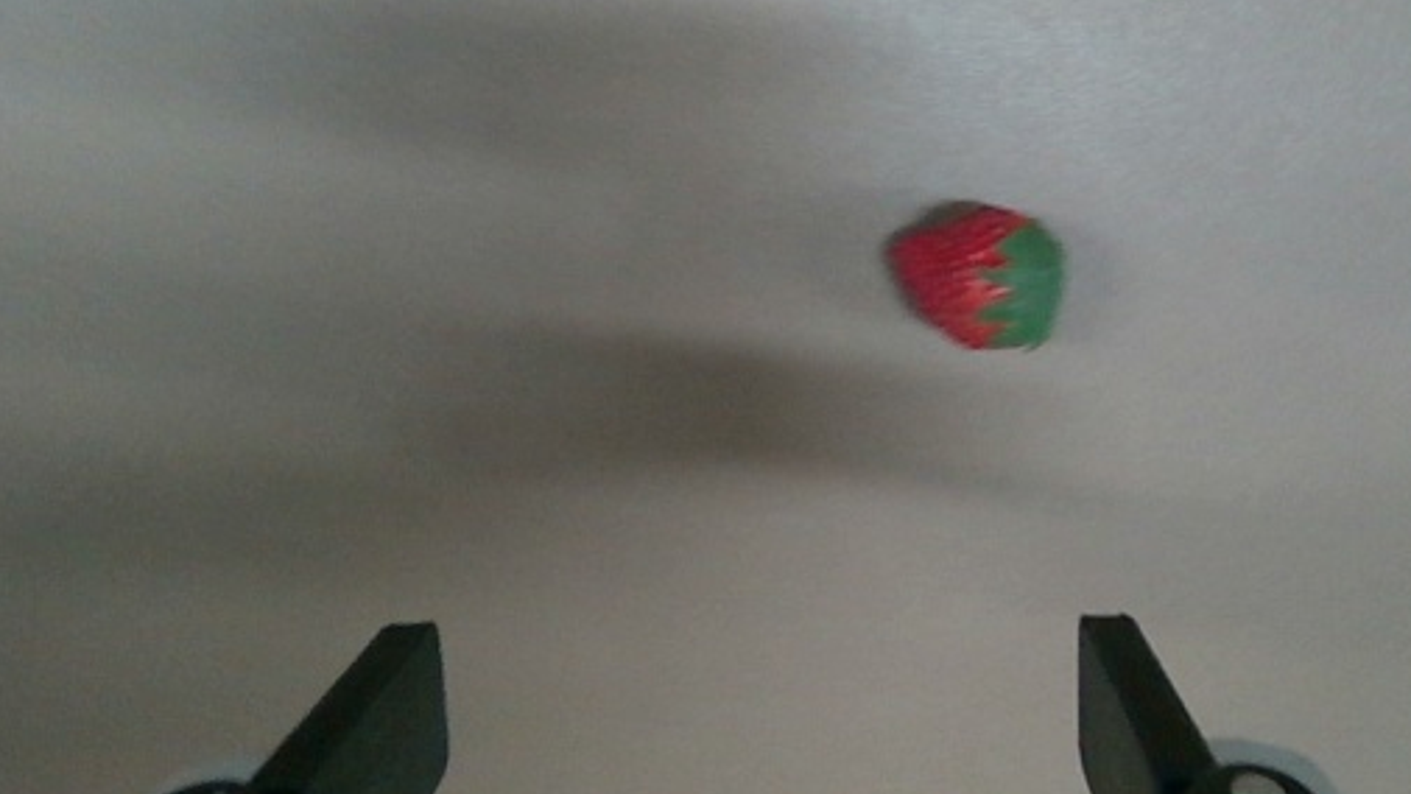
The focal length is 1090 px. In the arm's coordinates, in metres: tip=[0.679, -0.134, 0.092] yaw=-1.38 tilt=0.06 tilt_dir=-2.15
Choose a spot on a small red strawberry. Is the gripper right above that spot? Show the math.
Small red strawberry: at (979, 266)
Spot straight below the gripper: (767, 428)
Error right in the image ≈ 0.045 m
Error up in the image ≈ 0.044 m
Image right, in the arm's axes = (cos(yaw), sin(yaw)) = (cos(-1.38), sin(-1.38)) = (0.190, -0.982)
Image up, in the arm's axes = (-sin(yaw), cos(yaw)) = (0.982, 0.190)
Move = error right × image right + error up × image up = 0.045 × (0.190, -0.982) + 0.044 × (0.982, 0.190) = (0.052, -0.036) m
Target = tip + move = (0.679, -0.134) + (0.052, -0.036) = (0.731, -0.170) m
Length of the move = √(0.052² + (-0.036)²) = 0.063 m
Lined up (within 0.02 m)? 0.063 ≥ 0.02, so no
